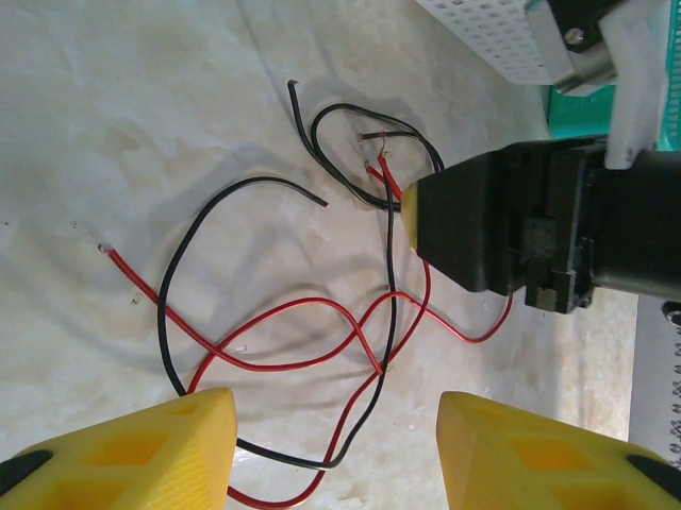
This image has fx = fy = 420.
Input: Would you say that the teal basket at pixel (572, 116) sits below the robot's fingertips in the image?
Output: no
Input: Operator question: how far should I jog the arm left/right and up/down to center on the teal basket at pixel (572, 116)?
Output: 0.227 m to the right / 0.020 m up
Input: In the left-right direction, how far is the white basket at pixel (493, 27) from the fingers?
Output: 0.105 m to the right
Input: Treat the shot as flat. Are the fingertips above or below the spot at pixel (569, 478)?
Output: above
